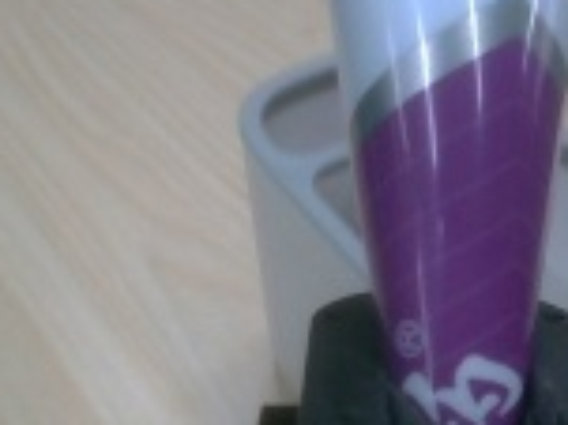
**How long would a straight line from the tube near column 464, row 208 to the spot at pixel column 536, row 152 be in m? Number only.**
0.009

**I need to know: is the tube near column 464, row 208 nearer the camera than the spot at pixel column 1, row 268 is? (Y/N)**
Y

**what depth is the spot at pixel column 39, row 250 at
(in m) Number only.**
0.351

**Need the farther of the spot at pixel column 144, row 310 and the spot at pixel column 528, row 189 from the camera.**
spot at pixel column 144, row 310

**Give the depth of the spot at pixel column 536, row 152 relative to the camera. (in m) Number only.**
0.078

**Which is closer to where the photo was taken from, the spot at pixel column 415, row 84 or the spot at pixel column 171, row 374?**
spot at pixel column 415, row 84

